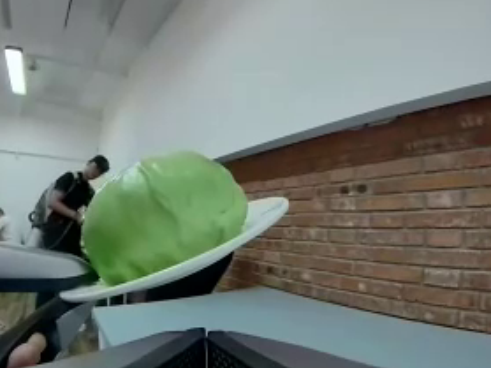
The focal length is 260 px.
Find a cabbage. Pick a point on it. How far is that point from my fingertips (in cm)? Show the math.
Where the fingertips would meet: pixel (190, 323), depth ≈ 10.7 cm
Cabbage: pixel (161, 213), depth ≈ 12.0 cm
Ahead = object depth − fingertip depth = 12.0 − 10.7 = 1.3 cm
Right of the fingertips ≈ -1.4 cm
Down from the fingertips ≈ -4.6 cm
Total distance = √(ahead² + right² + down²) = √(1.3² + (-1.4)² + (-4.6)²) = 5.0 cm
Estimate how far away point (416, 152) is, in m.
0.710
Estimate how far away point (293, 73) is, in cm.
99.9
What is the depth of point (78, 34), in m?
2.525
